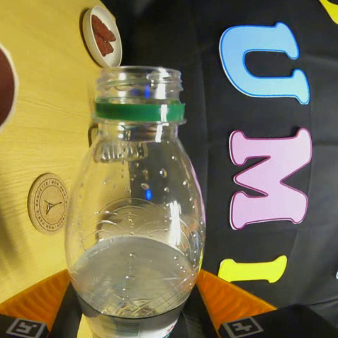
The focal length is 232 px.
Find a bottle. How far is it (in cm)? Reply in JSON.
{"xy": [134, 205], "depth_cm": 8.3}
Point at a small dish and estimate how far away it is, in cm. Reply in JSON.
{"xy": [102, 36], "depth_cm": 52.2}
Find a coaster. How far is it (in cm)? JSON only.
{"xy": [48, 203], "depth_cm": 31.1}
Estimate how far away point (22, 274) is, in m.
0.238
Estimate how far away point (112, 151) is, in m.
0.084
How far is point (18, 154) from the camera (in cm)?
27.8
